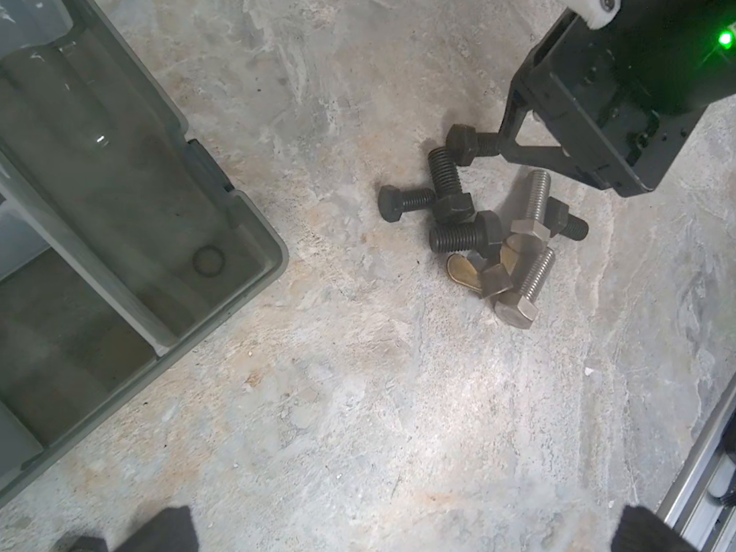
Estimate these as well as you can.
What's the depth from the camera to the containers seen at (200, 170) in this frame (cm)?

20.2 cm

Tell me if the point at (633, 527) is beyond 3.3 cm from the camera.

yes

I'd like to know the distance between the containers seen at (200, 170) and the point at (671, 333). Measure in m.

0.330 m

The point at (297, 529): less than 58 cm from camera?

yes

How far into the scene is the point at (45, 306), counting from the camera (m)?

0.220 m

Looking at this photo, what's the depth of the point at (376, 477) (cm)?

25.3 cm

